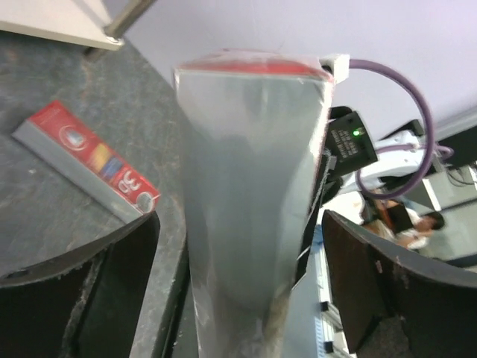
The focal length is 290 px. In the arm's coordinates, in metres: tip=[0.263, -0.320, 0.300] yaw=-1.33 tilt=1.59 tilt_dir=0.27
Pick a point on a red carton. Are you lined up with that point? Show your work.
Red carton: pixel (54, 133)
Going straight down, the gripper lands at: (17, 323)
Offset right in the picture ≈ -0.068 m, after correcting for the viewing angle (in raw pixels, the point is right of the landing spot)
Offset up in the picture ≈ 0.195 m
Picture right, in the arm's axes = (cos(yaw), sin(yaw)) = (cos(-1.33), sin(-1.33)) = (0.238, -0.971)
Picture up, in the arm's axes = (-sin(yaw), cos(yaw)) = (0.971, 0.238)
Move = offset right * picture right + offset up * picture up = -0.068 * (0.238, -0.971) + 0.195 * (0.971, 0.238) = (0.173, 0.112) m
Goal = tip + move = (0.263, -0.320) + (0.173, 0.112) = (0.436, -0.208) m
Distance to move = sqrt(0.173^2 + 0.112^2) = 0.206 m
Lined up (within 0.02 m)? 0.206 >= 0.02, so no
